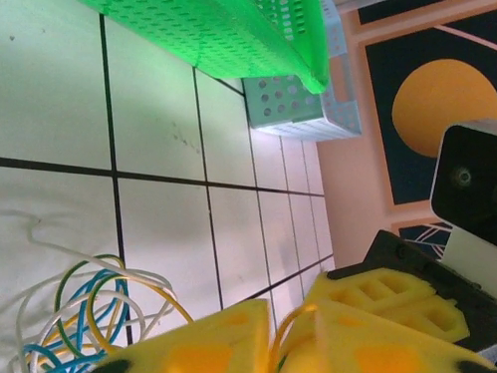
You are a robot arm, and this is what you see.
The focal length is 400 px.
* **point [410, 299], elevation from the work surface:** 14.7 cm.
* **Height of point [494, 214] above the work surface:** 18.1 cm.
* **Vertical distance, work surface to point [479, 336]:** 16.6 cm.
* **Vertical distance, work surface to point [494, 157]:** 18.4 cm.
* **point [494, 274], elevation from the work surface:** 17.9 cm.
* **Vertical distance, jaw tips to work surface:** 12.3 cm.
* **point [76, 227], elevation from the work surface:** 0.0 cm.
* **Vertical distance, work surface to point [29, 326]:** 0.0 cm.
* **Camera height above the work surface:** 15.7 cm.
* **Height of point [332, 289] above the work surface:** 12.3 cm.
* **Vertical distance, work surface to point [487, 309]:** 17.2 cm.
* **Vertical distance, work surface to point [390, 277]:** 14.1 cm.
